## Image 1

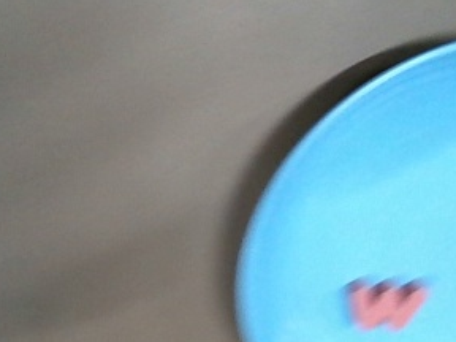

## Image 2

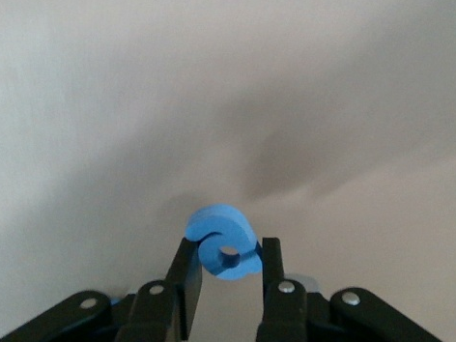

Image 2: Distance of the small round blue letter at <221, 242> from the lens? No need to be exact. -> approx. 15 centimeters
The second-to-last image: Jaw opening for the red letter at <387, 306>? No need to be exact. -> approx. 2 centimeters
